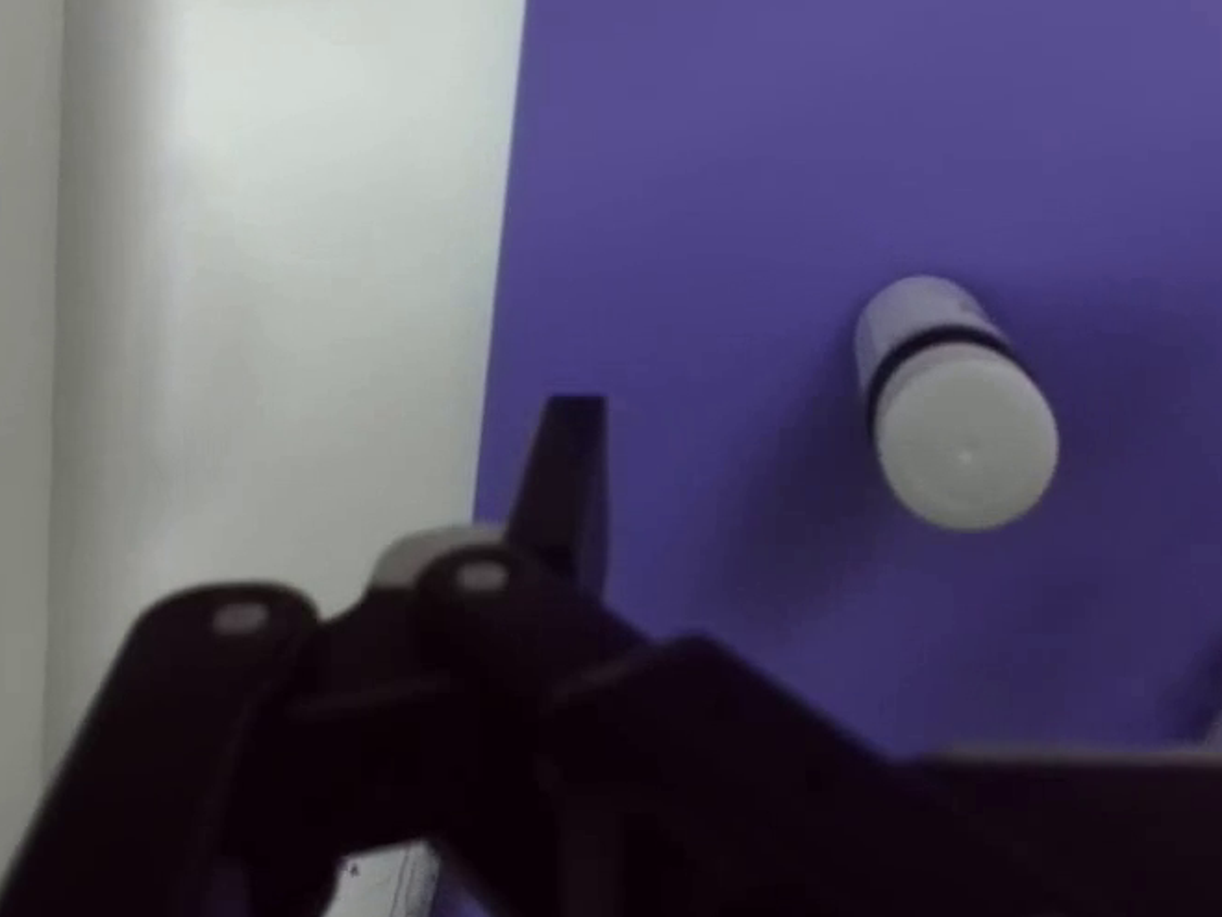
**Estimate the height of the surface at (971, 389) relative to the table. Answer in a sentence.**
It's 8.1 cm up.

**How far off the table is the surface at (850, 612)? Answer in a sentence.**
Its height is 0.0 cm.

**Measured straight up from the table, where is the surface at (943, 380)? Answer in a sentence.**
Its height is 8.0 cm.

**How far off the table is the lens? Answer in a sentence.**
The camera is at 24.1 cm.

